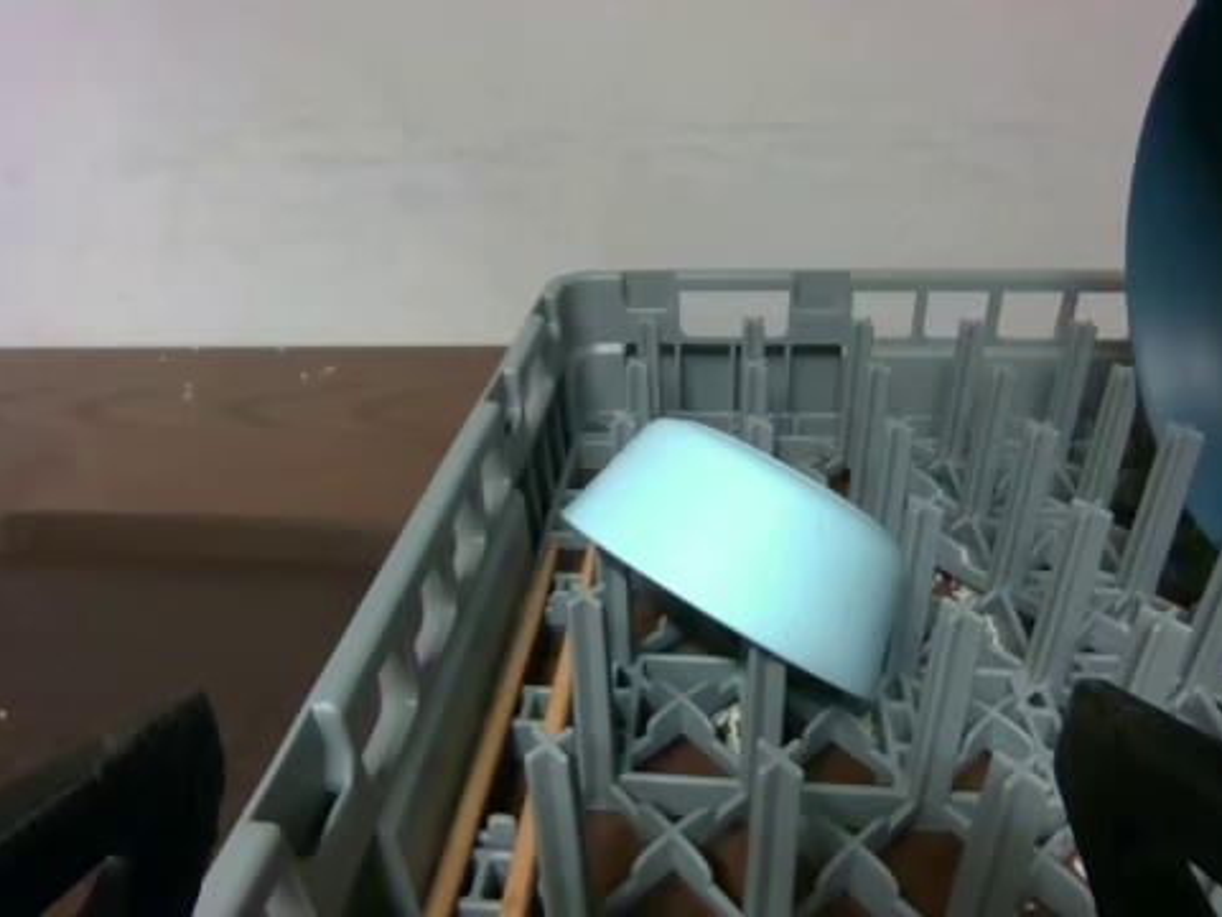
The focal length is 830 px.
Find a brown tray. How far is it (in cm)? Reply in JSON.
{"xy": [26, 625], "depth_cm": 36.7}
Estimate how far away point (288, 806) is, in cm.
17.7
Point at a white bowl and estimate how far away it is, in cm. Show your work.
Location: (693, 508)
Edges: (614, 460), (889, 625)
Size in pixels = √((889 - 614)² + (625 - 460)²) = 321 px
Actual size ≈ 9.8 cm
Distance = focal length · actual size / size in pixels = 830 · 9.8 / 321 = 25.3 cm
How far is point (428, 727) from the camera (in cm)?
24.4
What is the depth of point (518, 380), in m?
0.35
